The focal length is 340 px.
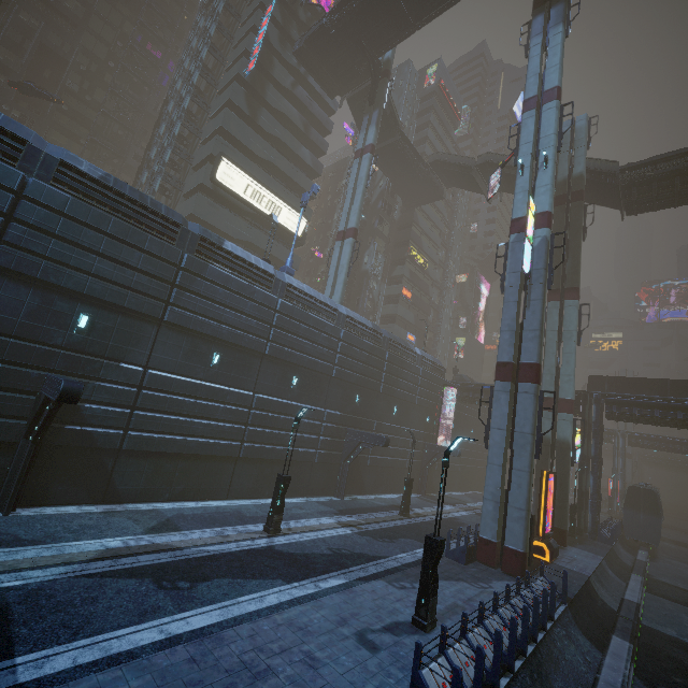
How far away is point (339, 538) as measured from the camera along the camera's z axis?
16.5m

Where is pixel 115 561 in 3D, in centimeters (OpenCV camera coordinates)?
(-691, 658, 1040)

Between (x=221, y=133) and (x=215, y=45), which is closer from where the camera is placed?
(x=221, y=133)

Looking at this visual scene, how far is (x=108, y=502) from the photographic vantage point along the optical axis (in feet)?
49.3

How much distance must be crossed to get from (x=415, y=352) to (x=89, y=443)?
26.7 m

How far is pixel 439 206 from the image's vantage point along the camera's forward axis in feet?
188

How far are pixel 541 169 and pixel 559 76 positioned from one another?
6.74m

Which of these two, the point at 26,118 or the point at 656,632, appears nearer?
the point at 656,632

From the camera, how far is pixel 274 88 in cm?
3522

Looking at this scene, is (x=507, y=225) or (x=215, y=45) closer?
(x=215, y=45)

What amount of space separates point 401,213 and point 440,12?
24.9m

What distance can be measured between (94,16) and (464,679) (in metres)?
74.7

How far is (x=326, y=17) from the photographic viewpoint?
1284 inches

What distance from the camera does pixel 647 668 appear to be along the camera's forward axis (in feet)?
41.2

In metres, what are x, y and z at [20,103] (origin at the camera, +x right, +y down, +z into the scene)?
(-40.94, -30.45, 43.59)

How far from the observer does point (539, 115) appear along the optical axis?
2253cm

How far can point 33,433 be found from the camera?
40.6 feet

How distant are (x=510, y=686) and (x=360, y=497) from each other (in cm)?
1863

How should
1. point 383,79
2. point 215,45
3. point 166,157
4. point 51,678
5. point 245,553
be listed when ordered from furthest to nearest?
point 215,45 > point 383,79 > point 166,157 > point 245,553 > point 51,678

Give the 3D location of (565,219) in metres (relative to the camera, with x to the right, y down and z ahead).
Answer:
(18.94, -10.59, 29.34)

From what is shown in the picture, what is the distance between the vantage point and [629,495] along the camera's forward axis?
3291 cm

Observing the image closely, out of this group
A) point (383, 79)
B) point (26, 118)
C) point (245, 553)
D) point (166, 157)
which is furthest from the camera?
point (26, 118)

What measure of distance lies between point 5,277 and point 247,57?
110ft
